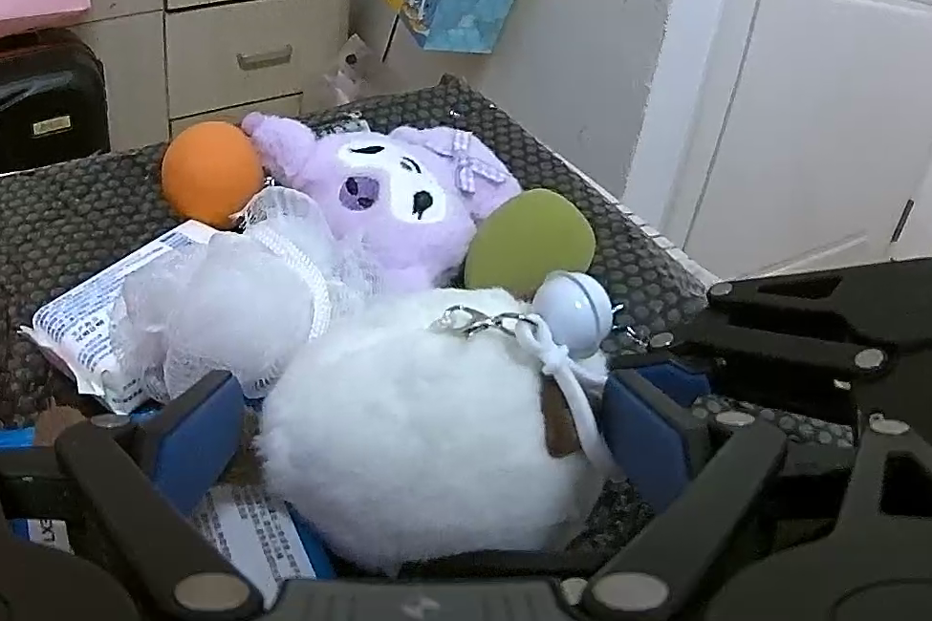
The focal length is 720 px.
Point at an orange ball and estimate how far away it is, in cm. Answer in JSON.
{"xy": [213, 174], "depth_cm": 25.1}
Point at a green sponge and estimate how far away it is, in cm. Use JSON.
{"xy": [531, 230], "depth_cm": 24.2}
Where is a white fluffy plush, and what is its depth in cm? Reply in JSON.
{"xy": [426, 443], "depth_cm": 13.8}
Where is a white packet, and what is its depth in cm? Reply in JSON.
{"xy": [92, 326], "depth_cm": 20.2}
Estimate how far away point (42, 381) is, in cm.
20.7
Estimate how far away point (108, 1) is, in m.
0.950
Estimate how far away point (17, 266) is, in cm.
25.6
